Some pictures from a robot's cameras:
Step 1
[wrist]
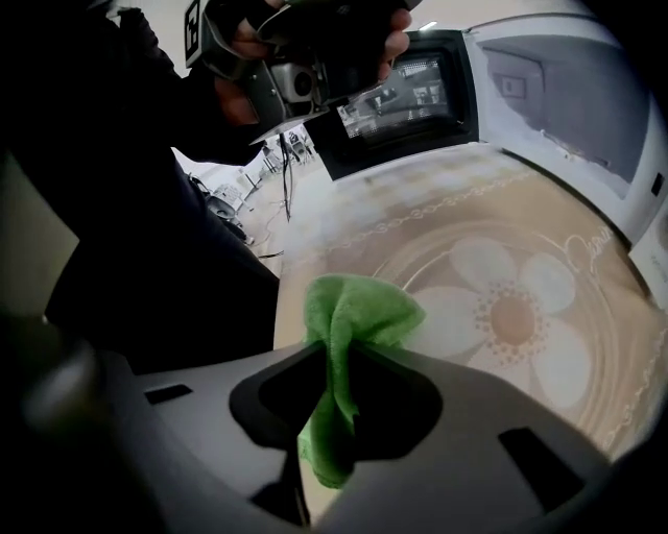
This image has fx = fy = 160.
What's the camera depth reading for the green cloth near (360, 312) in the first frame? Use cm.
~11.1 cm
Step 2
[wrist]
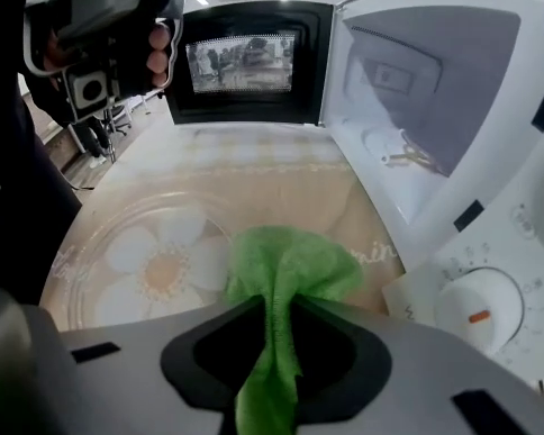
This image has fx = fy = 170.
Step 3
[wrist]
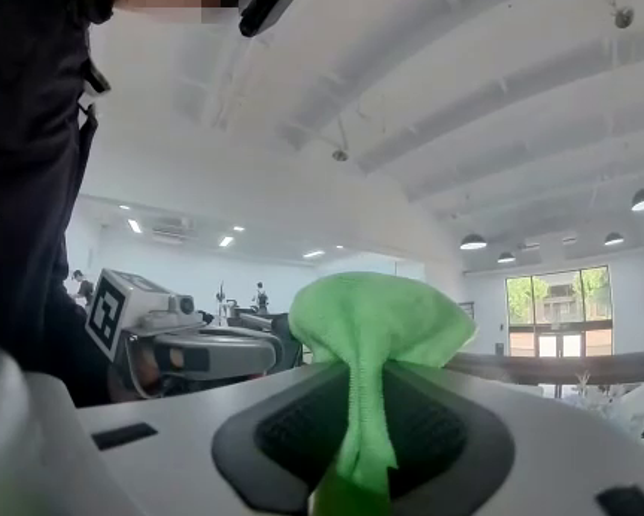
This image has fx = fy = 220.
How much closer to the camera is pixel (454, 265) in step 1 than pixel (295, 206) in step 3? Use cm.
328.4 cm
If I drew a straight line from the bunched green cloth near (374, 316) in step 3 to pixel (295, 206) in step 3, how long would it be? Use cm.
~342.9 cm
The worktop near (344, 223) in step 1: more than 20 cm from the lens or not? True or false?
True
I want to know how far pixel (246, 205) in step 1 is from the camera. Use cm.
~374.9 cm
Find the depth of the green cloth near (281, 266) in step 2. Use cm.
~10.9 cm
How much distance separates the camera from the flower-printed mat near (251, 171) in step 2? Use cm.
~25.5 cm
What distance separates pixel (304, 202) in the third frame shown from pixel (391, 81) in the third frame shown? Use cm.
~208.4 cm
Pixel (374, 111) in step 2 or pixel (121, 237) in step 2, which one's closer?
Pixel (121, 237) in step 2
